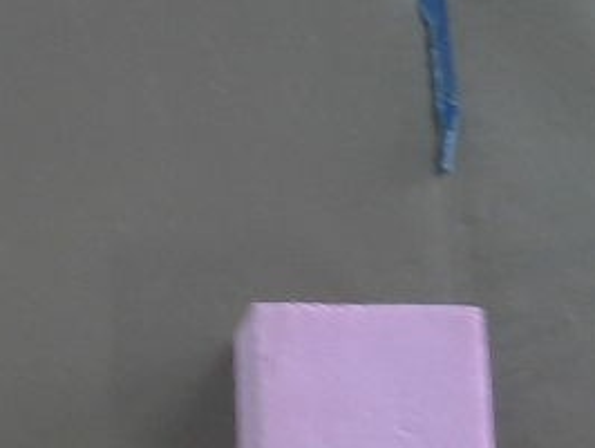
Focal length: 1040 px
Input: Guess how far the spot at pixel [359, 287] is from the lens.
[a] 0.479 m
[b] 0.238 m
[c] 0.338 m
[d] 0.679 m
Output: [c]
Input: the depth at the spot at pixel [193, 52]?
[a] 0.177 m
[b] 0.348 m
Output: [b]
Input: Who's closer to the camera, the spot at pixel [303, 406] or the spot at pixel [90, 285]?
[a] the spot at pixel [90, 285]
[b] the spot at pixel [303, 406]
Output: [b]
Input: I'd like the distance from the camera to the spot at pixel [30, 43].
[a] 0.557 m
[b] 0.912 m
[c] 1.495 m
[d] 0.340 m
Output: [d]
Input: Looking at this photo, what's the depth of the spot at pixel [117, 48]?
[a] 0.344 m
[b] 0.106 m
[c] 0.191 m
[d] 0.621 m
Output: [a]
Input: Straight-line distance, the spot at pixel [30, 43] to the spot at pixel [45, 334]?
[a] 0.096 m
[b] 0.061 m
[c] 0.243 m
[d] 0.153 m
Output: [a]
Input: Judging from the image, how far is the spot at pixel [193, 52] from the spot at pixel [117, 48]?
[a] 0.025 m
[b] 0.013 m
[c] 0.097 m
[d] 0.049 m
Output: [a]
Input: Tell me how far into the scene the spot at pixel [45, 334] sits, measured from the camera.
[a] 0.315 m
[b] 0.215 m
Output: [a]
